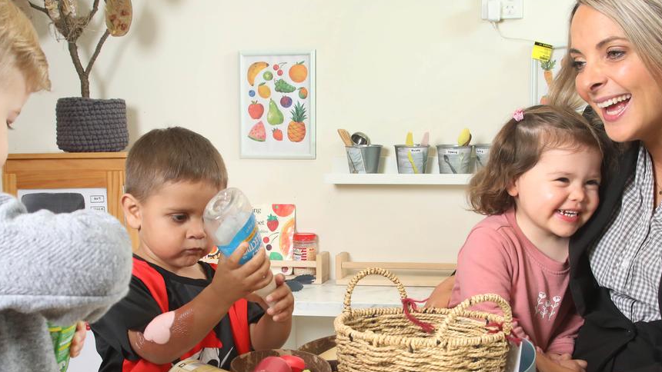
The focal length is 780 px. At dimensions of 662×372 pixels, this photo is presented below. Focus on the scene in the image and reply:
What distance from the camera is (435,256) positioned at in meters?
3.14

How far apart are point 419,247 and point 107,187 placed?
4.09 feet

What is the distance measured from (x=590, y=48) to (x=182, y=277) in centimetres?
91

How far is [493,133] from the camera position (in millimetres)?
3067

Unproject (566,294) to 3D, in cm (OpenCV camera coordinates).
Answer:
(51, 24, 169)

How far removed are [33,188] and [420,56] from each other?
159 cm

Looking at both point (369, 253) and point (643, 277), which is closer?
point (643, 277)

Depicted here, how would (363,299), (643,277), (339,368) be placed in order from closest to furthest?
1. (339,368)
2. (643,277)
3. (363,299)

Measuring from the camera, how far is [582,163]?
5.38 feet

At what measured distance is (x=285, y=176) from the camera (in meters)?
3.22

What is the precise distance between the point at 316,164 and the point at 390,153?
308 mm

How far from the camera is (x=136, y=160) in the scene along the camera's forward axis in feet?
4.95

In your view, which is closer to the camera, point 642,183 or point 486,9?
point 642,183

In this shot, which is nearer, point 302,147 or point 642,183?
point 642,183

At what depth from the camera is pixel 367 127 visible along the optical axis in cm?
314

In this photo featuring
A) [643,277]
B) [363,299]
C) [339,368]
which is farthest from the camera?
[363,299]

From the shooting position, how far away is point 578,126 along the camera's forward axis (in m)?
1.67

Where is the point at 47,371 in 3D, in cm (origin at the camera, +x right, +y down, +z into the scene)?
(-30, 20, 81)

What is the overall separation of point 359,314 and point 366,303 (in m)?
1.44

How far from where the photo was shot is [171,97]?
10.8ft

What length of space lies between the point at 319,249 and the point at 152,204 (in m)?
1.78

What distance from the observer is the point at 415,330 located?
1.33 metres

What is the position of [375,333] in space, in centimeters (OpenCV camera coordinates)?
(7, 22, 117)
